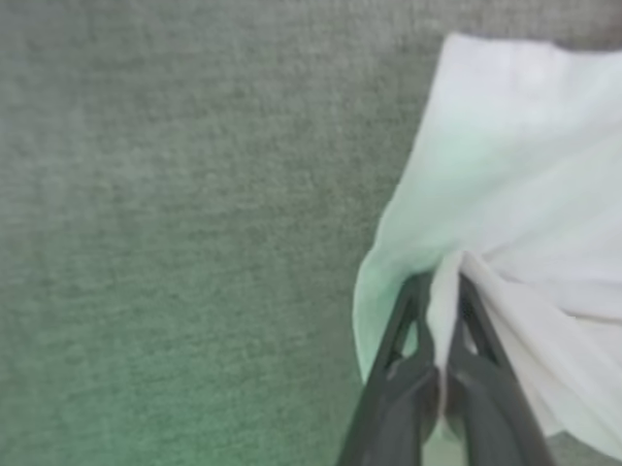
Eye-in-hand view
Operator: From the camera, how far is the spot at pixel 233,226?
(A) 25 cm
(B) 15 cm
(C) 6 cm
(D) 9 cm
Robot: D
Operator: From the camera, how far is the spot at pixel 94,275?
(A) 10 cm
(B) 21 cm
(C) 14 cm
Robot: A
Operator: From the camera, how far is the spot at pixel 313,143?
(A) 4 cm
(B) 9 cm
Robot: B
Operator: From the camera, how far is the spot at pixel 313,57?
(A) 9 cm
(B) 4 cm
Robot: A
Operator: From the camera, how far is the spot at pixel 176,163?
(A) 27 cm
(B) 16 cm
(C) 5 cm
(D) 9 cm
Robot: D
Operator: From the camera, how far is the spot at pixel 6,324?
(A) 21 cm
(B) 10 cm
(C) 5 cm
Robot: B
